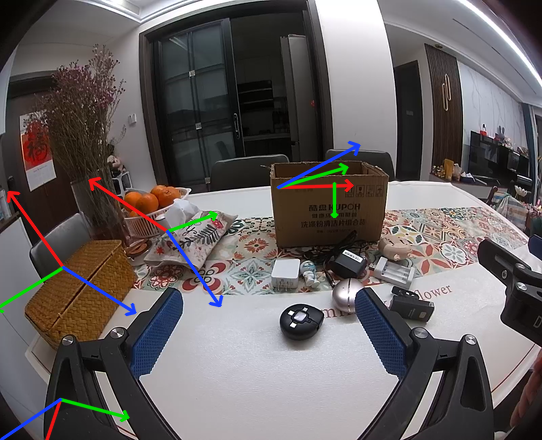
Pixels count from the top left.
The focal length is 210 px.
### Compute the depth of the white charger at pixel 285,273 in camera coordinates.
33.6 centimeters

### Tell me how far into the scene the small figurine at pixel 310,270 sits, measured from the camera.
33.7 centimeters

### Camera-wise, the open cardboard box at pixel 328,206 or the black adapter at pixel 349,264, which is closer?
the black adapter

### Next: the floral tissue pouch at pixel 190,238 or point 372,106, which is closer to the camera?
the floral tissue pouch at pixel 190,238

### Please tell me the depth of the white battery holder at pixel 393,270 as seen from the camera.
32.3 centimeters

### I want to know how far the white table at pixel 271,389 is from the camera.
18.9 centimeters

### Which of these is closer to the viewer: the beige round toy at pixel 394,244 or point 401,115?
the beige round toy at pixel 394,244

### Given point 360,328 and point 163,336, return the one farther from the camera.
point 360,328

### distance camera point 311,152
173.7 centimeters

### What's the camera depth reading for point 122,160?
157.1 centimeters

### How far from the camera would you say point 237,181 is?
89.8 centimeters

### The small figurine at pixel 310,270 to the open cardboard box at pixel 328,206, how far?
12.6 centimeters

